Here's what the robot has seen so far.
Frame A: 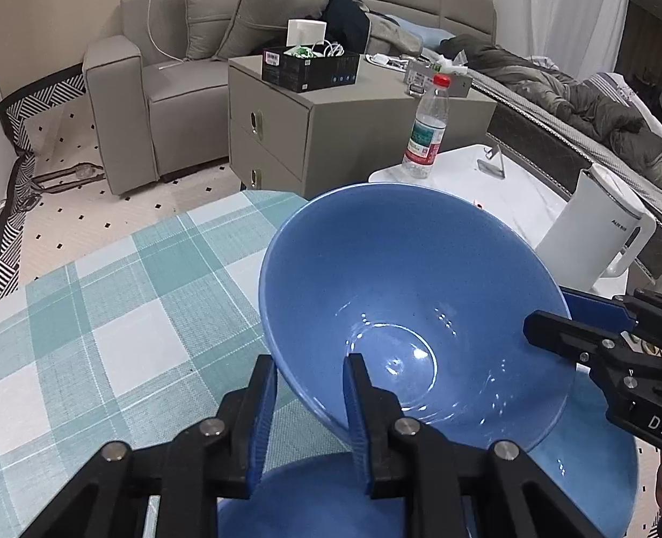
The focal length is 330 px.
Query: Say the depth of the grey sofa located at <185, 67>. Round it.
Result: 1.07 meters.
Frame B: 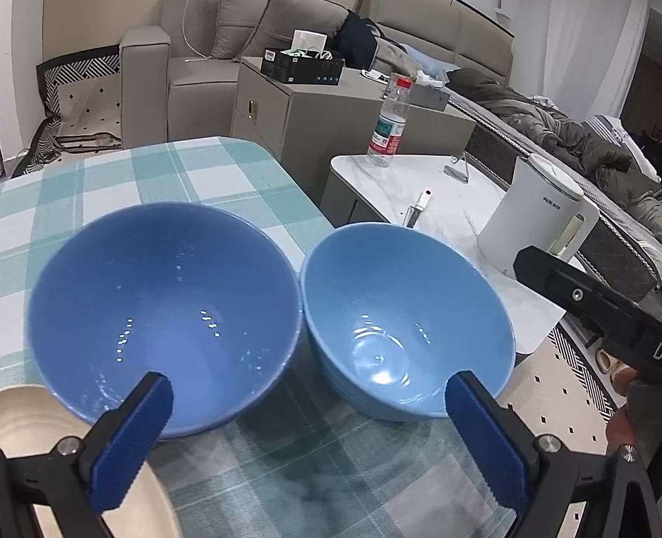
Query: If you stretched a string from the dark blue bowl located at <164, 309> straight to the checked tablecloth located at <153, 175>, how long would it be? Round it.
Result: They're about 0.26 meters apart.
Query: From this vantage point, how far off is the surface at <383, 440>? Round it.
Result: It's roughly 0.23 meters from the lens.
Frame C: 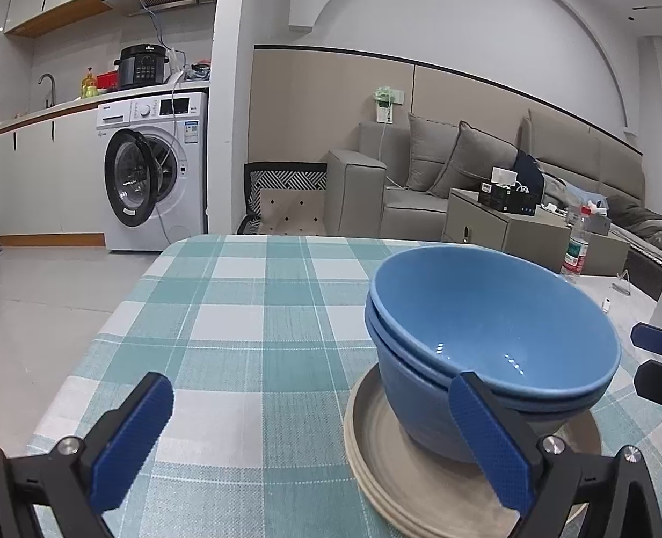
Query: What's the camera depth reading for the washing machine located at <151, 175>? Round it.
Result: Looks like 1.21 meters.
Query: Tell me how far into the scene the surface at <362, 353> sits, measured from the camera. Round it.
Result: Somewhere near 0.32 meters.
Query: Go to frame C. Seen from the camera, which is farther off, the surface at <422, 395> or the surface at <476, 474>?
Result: The surface at <476, 474> lies farther out.
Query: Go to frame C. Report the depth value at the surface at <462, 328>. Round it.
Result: Roughly 0.24 meters.
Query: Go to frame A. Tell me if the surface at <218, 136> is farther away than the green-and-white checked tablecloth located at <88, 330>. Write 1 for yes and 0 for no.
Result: 1
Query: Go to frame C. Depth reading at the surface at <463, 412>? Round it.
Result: The surface at <463, 412> sits about 0.10 meters away.
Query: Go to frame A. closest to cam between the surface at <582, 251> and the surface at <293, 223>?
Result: It's the surface at <293, 223>.
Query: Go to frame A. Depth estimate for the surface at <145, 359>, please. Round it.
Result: Around 0.24 meters.
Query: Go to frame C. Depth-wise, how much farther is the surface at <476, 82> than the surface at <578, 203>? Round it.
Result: Close to 0.45 meters.
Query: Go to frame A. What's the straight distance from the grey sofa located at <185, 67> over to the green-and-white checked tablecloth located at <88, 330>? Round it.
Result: Around 1.27 meters, point to point.
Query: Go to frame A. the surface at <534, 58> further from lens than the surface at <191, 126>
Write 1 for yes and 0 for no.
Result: 1
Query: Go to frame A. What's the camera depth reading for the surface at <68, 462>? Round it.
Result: Somewhere near 0.16 meters.
